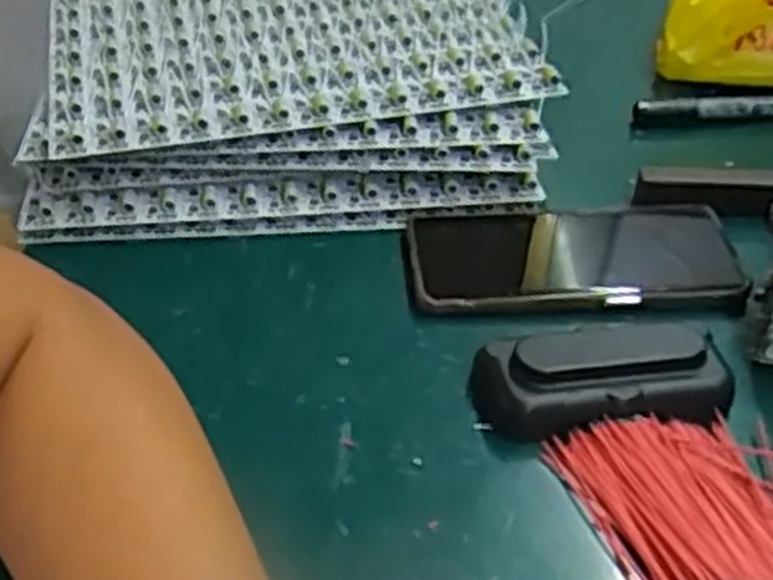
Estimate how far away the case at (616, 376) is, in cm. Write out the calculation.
Edges: (468, 396), (728, 367)
Physical size ≈ 11.6 cm
Apparent size = √((728 - 468)² + (396 - 367)²) = 262 px
Focal length ≈ 970 px
Distance = focal length · physical size / apparent size = 970 · 11.6 / 262 = 42.9 cm
